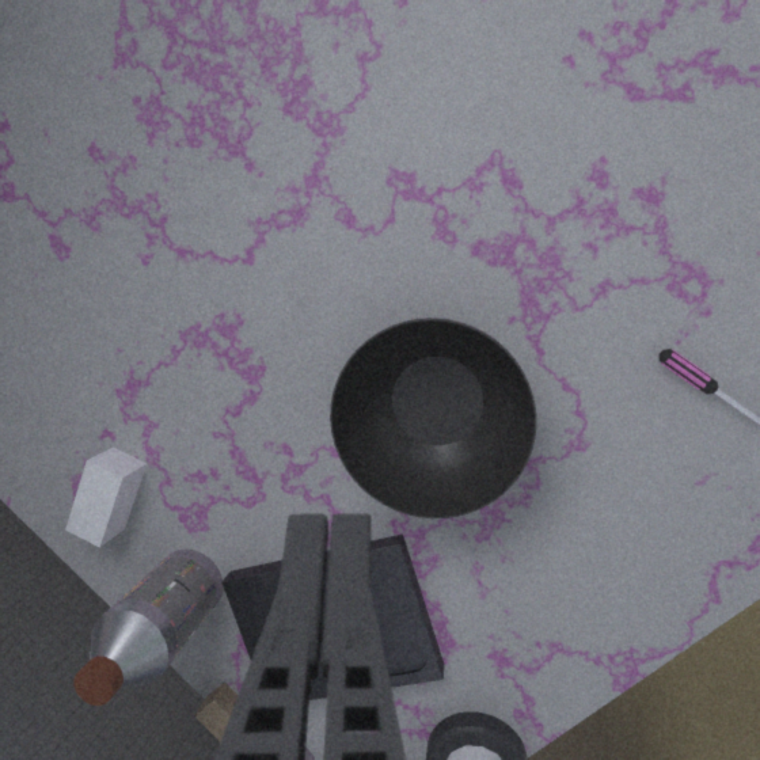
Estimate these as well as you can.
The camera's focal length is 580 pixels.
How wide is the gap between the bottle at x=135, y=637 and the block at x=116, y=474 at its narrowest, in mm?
Approximately 46 millimetres
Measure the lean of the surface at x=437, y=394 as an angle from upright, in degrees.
Approximately 90°
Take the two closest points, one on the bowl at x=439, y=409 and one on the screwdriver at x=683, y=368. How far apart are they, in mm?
Approximately 105 millimetres
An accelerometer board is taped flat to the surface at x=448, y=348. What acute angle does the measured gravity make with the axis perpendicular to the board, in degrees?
Approximately 38°
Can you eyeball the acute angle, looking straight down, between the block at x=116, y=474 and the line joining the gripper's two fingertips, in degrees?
Approximately 67°
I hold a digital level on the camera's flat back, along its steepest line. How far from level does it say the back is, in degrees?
Approximately 15°
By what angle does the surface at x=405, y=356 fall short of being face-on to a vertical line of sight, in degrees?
Approximately 38°
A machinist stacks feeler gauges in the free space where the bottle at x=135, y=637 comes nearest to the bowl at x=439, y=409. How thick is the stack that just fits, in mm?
Approximately 188 millimetres
